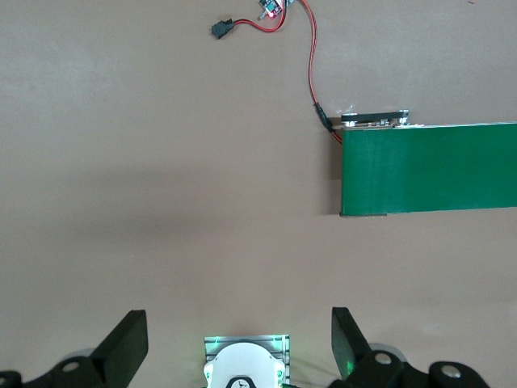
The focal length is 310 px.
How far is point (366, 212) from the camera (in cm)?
55.1
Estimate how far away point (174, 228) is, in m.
0.63
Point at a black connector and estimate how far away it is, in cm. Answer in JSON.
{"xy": [221, 28], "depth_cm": 51.9}
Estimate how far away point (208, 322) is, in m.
0.70
